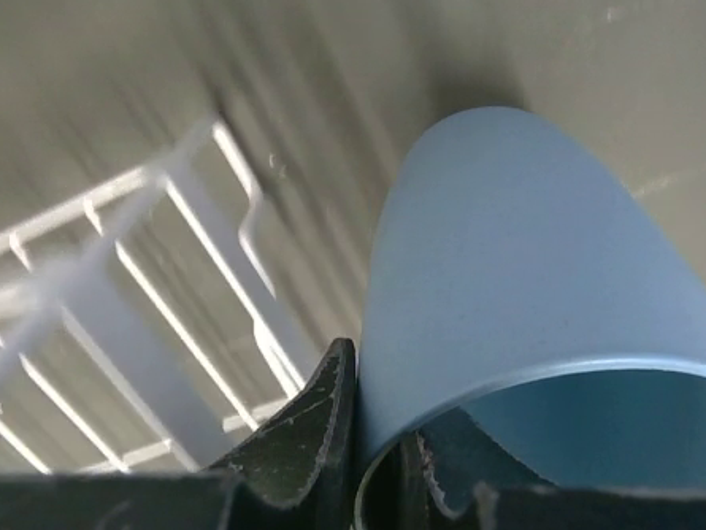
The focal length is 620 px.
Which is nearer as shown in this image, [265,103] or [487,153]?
[487,153]

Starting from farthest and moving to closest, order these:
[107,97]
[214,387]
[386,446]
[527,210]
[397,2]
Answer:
1. [214,387]
2. [107,97]
3. [397,2]
4. [527,210]
5. [386,446]

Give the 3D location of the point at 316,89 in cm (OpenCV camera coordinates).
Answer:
(-1.1, -5.5, 19.5)

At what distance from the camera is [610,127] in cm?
19.3

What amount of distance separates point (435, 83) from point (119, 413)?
19.0cm

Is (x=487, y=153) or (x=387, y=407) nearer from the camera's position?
(x=387, y=407)

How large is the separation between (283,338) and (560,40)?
0.469 feet

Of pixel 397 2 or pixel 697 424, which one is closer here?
pixel 697 424

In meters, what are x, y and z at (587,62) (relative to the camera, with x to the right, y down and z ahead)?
(0.071, -0.062, 0.184)

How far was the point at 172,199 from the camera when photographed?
21.6 cm

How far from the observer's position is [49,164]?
0.706 ft

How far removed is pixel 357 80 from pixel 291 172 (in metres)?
0.038

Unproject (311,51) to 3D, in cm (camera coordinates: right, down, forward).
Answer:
(-1.2, -6.5, 19.0)

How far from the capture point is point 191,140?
0.207 m

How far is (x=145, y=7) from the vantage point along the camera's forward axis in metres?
0.188

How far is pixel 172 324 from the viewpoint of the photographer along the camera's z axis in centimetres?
24.5

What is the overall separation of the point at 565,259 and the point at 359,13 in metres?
0.114

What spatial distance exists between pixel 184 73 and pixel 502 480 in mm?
165

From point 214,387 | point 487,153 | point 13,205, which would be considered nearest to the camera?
point 487,153

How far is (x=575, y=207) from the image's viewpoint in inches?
4.61

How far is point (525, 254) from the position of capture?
10.6cm

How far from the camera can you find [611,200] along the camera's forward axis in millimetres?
122

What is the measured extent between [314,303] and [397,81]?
8.8cm
